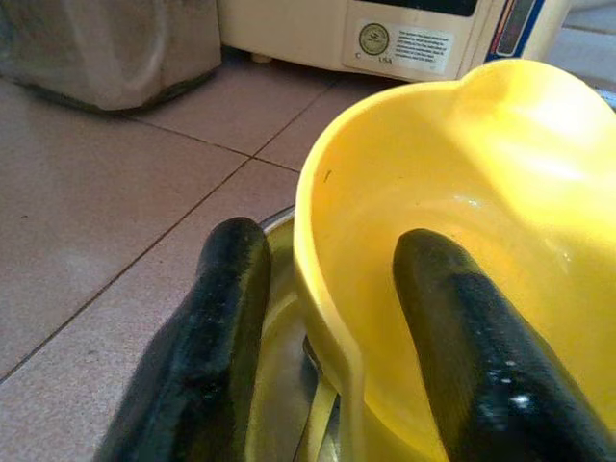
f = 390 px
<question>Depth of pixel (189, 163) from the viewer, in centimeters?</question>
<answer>21.8 centimeters</answer>
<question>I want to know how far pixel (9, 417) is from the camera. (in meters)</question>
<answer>0.118 meters</answer>
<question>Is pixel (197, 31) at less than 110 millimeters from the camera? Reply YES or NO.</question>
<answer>NO</answer>
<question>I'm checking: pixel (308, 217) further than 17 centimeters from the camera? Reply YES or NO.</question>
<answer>NO</answer>
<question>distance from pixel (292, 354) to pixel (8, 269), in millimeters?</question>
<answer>123 millimeters</answer>
